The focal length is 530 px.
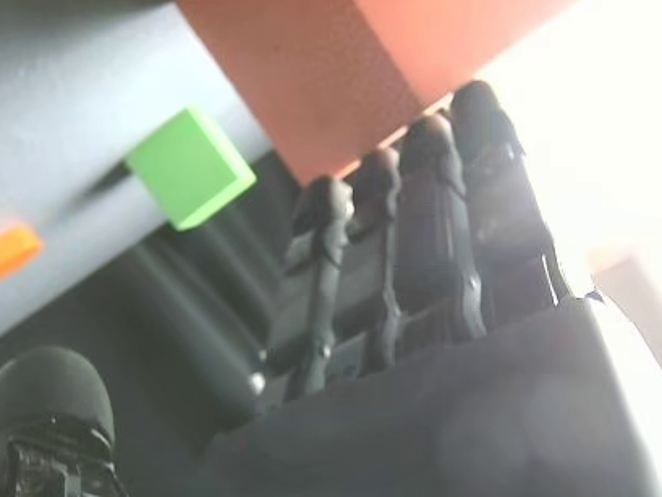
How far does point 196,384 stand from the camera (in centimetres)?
88.9

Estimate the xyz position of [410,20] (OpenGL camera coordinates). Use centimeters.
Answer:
(2.4, 6.7, -16.5)

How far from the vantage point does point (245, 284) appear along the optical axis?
36.56 inches

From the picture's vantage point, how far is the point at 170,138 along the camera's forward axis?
0.39 m

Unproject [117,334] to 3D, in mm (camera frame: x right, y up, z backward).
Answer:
(-346, -139, -851)

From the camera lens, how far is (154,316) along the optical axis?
870 millimetres

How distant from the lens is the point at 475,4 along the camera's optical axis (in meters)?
0.17

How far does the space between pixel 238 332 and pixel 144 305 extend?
0.535ft

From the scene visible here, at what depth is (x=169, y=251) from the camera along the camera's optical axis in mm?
886

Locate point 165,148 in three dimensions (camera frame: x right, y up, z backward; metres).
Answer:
(-0.120, 0.072, -0.395)

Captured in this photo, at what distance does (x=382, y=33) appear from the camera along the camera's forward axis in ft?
0.54

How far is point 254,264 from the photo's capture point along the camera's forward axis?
0.94 m

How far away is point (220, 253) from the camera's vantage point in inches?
36.01
